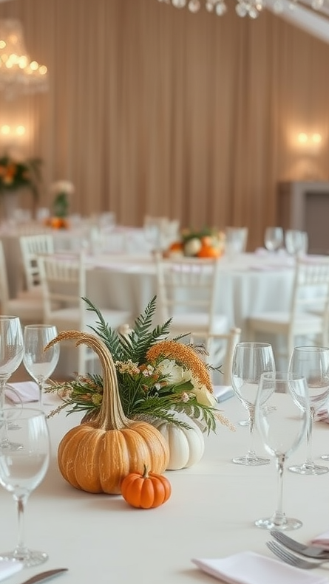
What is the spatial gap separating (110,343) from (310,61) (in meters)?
12.5

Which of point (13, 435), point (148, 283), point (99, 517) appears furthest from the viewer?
point (148, 283)

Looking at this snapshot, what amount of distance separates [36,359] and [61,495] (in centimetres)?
53

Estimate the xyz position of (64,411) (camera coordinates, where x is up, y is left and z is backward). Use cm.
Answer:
(-32, 26, -261)

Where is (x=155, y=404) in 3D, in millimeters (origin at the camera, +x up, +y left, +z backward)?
(-233, 18, -2032)

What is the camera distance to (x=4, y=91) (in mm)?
13582

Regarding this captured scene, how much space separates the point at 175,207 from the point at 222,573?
12816mm

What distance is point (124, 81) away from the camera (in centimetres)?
1391

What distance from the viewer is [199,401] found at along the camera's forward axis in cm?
206

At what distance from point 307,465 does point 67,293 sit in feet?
15.9

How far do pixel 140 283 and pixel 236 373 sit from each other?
167 inches

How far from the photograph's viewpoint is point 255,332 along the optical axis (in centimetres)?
660

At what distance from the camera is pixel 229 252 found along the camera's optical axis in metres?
7.17

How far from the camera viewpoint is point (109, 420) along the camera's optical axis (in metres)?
1.96

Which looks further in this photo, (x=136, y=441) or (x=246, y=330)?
(x=246, y=330)

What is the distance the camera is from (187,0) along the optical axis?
1359cm

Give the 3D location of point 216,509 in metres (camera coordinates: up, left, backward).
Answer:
(-0.41, -0.10, -1.83)

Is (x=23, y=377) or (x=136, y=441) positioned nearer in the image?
(x=136, y=441)

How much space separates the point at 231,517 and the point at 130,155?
495 inches

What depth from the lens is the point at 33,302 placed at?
689 centimetres

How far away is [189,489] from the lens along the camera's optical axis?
77.0 inches

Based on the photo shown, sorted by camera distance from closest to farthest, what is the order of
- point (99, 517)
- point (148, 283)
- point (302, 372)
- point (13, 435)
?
1. point (13, 435)
2. point (99, 517)
3. point (302, 372)
4. point (148, 283)

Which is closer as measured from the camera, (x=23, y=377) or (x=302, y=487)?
(x=302, y=487)
